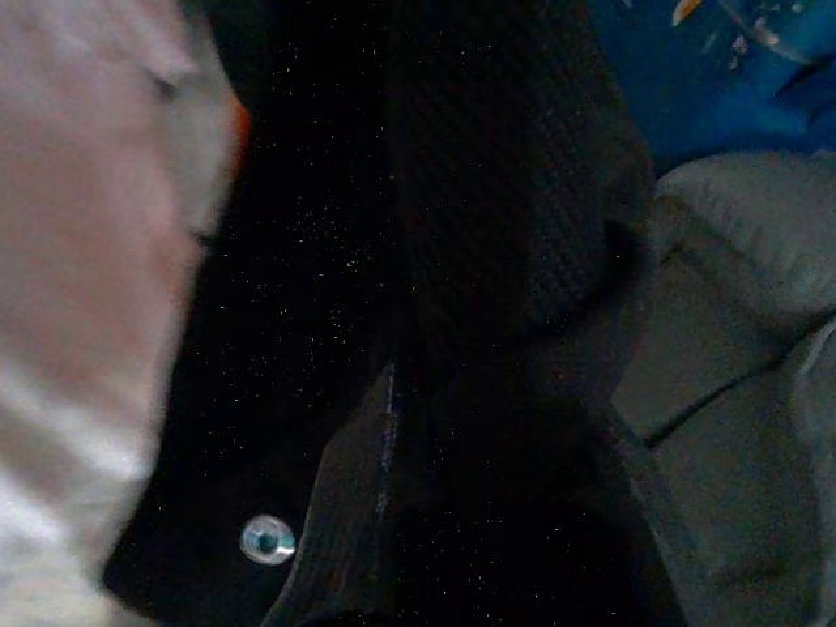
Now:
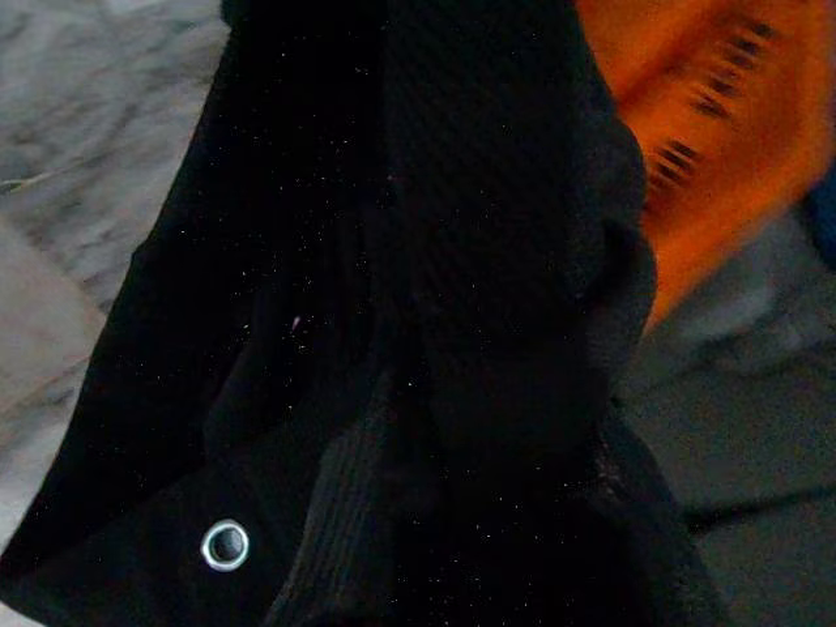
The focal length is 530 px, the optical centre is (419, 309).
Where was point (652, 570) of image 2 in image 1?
on the gripper
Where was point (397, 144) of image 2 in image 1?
on the gripper
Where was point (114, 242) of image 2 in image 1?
out of view
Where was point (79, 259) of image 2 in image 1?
out of view
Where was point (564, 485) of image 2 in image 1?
on the gripper
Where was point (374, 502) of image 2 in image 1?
on the gripper
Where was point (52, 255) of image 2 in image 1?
out of view
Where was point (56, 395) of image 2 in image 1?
out of view
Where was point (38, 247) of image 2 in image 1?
out of view
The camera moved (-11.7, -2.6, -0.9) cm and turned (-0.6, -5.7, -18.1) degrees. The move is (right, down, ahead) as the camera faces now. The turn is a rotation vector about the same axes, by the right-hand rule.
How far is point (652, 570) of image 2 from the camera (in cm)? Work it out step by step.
Same point in image 1: it moves with the camera, so can't triangulate
Depth: about 5.3 cm
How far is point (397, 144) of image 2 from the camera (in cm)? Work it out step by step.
Same point in image 1: it moves with the camera, so can't triangulate
Depth: about 5.5 cm
